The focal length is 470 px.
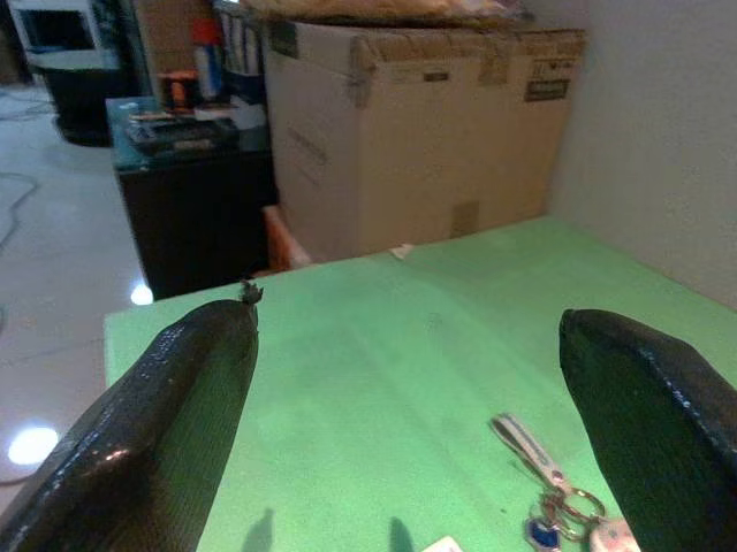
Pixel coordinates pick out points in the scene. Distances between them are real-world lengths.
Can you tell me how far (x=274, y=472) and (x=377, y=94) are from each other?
0.38 metres

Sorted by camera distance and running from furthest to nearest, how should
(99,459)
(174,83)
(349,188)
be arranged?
(174,83)
(349,188)
(99,459)

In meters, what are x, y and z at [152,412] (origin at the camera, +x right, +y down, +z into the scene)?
(-0.029, 0.018, 0.061)

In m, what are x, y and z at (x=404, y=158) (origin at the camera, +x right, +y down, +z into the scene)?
(0.036, -0.141, 0.555)

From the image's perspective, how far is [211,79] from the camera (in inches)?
41.58

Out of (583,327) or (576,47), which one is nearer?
(583,327)

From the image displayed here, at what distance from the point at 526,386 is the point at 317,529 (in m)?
0.21

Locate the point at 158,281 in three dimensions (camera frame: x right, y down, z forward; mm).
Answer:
(-411, 9, 884)

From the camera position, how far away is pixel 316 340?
1.485 ft

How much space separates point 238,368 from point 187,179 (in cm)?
82.4

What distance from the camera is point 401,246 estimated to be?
0.62 meters

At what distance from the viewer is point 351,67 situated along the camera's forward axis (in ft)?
1.64

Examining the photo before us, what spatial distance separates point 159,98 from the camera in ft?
3.48

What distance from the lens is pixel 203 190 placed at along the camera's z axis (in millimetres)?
846

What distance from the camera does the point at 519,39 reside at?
548mm

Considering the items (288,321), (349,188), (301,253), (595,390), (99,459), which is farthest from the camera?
(301,253)

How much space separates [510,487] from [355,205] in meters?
0.36

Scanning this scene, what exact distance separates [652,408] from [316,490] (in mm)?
287

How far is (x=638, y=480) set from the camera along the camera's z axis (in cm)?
7.3

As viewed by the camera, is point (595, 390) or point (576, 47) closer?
point (595, 390)

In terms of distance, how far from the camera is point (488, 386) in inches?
15.95

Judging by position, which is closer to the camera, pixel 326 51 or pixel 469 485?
pixel 469 485

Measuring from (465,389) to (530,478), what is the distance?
94 millimetres
